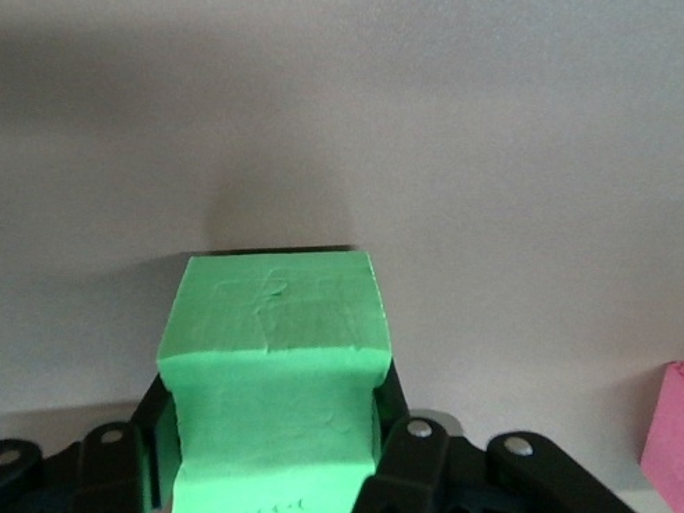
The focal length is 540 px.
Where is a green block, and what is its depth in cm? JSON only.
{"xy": [275, 355], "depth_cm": 13.3}
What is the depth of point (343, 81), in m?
0.172
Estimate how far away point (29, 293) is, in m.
0.194
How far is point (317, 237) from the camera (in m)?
0.192
